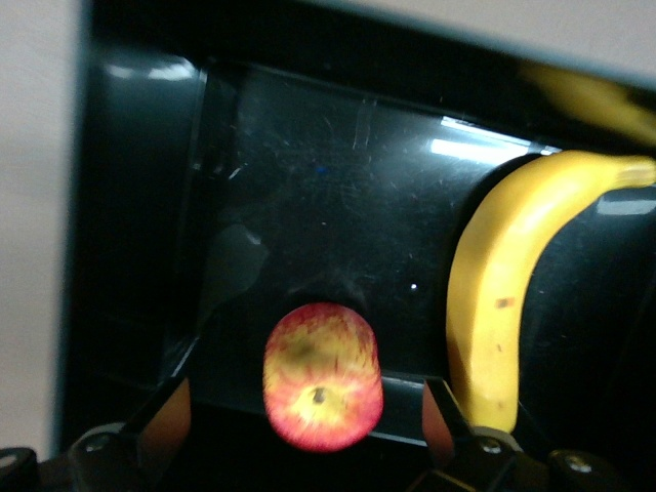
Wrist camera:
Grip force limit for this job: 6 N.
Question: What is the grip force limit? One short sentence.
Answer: The grip force limit is 6 N.

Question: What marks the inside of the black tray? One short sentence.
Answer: It has light scratches and scuffs on its shiny surface.

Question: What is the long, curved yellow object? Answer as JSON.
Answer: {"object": "banana"}

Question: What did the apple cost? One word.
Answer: Unknown

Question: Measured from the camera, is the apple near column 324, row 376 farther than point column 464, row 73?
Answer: yes

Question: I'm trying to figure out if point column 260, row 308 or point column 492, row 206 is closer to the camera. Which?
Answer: point column 492, row 206

